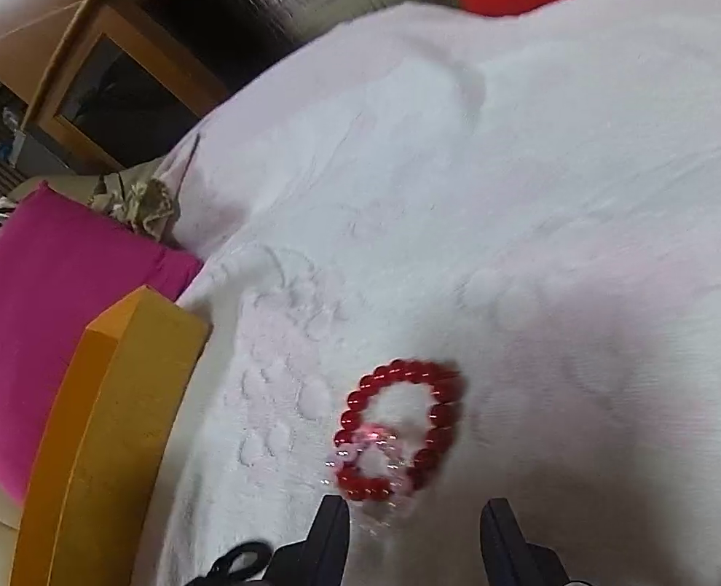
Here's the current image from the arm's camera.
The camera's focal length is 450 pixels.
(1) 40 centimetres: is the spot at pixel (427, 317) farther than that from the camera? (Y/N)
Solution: N
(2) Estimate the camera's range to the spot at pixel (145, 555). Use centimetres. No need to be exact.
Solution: Roughly 23 centimetres from the viewpoint.
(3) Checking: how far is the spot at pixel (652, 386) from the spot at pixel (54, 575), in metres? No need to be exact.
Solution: Looks like 0.33 metres.
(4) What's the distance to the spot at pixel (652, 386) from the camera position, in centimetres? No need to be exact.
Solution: About 11 centimetres.
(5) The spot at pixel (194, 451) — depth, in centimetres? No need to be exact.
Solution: It's about 25 centimetres away.
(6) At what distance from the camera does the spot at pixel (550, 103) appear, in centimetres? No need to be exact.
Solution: 24 centimetres or so.
